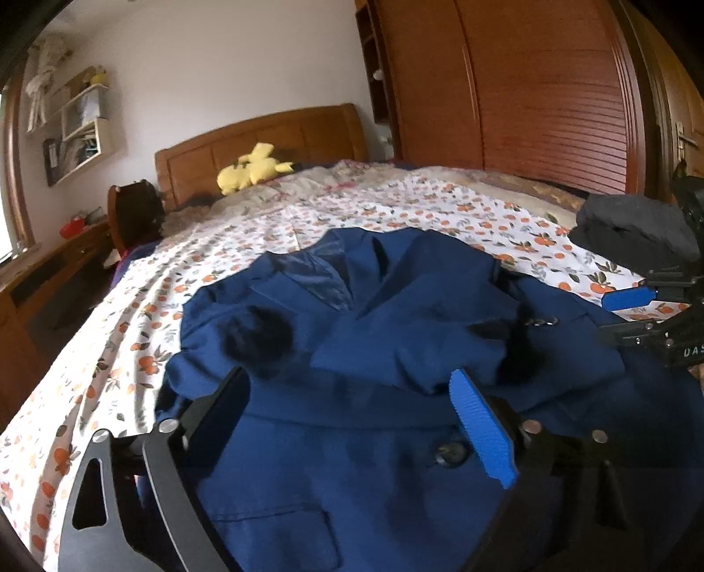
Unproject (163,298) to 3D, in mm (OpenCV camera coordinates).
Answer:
(-372, 4, 447)

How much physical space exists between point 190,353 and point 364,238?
33.8 cm

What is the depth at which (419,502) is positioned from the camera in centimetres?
12.1

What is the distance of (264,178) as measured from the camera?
1.435m

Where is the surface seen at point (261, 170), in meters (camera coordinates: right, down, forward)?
(-0.528, -0.751, 1.425)

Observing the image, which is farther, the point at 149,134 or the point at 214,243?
the point at 149,134

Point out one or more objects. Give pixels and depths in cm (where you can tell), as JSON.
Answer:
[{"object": "dark folded garment", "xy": [633, 228]}, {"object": "button", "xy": [448, 453], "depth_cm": 14.6}, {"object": "wooden wardrobe", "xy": [528, 97], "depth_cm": 59.9}]

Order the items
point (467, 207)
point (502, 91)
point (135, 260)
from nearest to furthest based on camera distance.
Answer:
point (467, 207) < point (502, 91) < point (135, 260)

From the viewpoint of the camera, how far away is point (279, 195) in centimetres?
128.2

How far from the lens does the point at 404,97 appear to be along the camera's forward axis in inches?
50.21

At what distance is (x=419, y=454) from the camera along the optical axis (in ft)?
0.493

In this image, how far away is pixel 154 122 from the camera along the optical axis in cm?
122.3

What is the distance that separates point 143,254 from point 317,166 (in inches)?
44.71

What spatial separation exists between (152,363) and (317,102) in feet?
6.561

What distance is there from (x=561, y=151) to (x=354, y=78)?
5.552 feet

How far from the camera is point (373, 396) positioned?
7.27 inches

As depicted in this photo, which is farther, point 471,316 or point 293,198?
point 293,198

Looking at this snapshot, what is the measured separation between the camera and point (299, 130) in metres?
1.584
